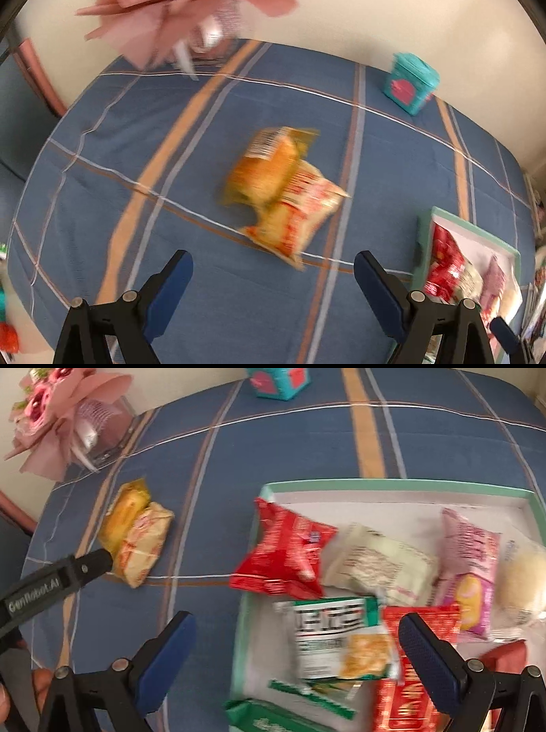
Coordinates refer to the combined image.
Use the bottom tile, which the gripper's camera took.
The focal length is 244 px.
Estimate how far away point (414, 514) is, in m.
0.207
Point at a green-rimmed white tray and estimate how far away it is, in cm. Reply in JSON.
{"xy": [390, 486], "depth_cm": 20.1}
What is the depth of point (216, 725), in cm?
15.8
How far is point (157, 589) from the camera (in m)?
0.226
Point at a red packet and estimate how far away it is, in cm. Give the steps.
Pixel: (287, 555)
Opposite edges: (273, 595), (300, 515)
Span in pixels = sqrt((300 - 273)^2 + (595 - 515)^2) = 84 px
Physical span ≈ 6.1 cm
Distance = focal length * physical span / span in pixels = 244 * 6.1 / 84 = 17.7 cm
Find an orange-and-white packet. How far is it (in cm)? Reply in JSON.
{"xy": [143, 548], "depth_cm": 22.4}
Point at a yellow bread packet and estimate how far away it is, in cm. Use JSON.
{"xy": [127, 510], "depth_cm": 24.0}
